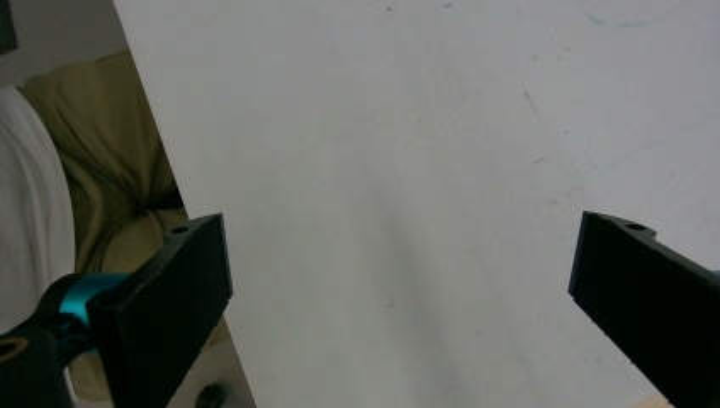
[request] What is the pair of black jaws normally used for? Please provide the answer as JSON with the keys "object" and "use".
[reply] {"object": "pair of black jaws", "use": "gripping and holding objects"}
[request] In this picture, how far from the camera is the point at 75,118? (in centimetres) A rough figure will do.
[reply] 39 centimeters.
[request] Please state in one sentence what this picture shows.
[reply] The picture shows a mostly empty white surface with faint marks, viewed between two black gripper jaws, with part of a clothed person visible at the left.
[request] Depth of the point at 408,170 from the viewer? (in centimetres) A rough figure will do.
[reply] 24 centimeters.
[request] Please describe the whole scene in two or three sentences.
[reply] A white, lightly marked surface fills most of the view, and no objects are resting on its visible central area. Two black gripper jaws extend in from the left and right, with a teal part visible beside the left one. Beyond the left edge of the surface, a person wearing a white garment and olive-brown trousers is partly visible.
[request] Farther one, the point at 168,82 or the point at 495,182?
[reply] The point at 168,82.
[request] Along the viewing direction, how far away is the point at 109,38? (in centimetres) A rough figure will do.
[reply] 100 centimeters.
